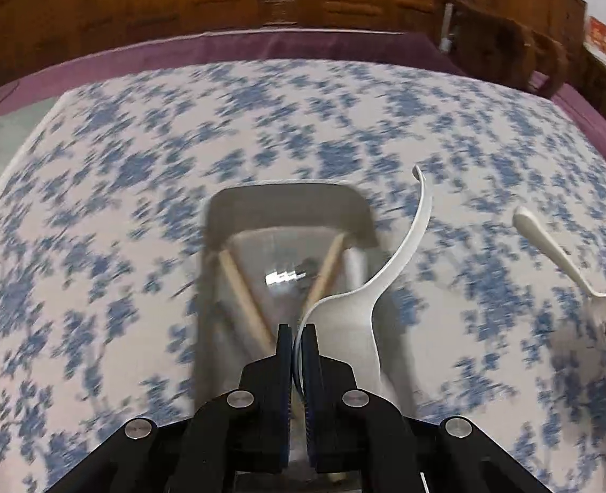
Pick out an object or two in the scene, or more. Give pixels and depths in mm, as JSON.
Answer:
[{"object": "desk", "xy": [83, 236], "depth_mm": 276}, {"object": "white spoon", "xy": [353, 310], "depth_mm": 157}, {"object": "grey tray", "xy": [287, 202], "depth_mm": 262}]

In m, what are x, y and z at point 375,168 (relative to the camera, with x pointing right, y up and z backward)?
(0.079, 0.084, -0.346)

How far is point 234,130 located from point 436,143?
0.26 m

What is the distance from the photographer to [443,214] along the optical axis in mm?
312

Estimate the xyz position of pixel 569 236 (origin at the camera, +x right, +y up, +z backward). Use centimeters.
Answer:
(33.1, 1.4, -30.8)

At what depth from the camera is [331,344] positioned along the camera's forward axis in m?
0.15

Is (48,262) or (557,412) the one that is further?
(48,262)

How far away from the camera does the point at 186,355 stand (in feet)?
0.72

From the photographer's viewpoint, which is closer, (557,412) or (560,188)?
(557,412)

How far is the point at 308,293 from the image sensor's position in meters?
0.25

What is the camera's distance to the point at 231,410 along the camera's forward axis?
7.1 cm

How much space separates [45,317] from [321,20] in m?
1.16

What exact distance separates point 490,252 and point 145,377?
32.2 centimetres

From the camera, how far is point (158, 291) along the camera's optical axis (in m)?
0.25

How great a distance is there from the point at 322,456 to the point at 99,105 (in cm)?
56.9

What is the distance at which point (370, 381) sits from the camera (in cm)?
13.9

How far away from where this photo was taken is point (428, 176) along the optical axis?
34.5 cm

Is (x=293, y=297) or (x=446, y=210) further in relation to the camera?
(x=446, y=210)
